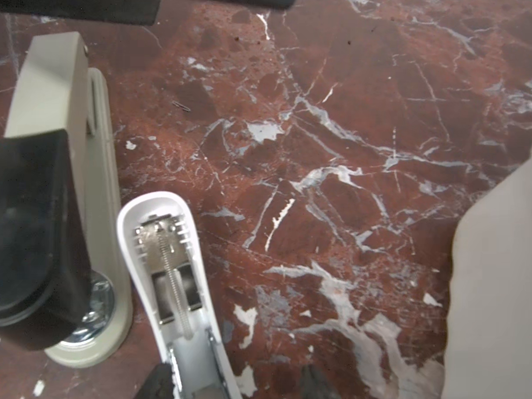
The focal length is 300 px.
The horizontal offset in the image from the tool tip to the beige stapler located at (49, 92) is 7.8 cm left.
In the camera picture, the jaws need to travel toward the white stapler located at (168, 262) by going up.
Depth-wise, along the approach, the white stapler located at (168, 262) lies in front of the fingers by 3.2 cm.
Relative to the gripper, the white stapler located at (168, 262) is on the left.
The axial distance from the jaws to the beige stapler located at (49, 92) is 7.6 cm.
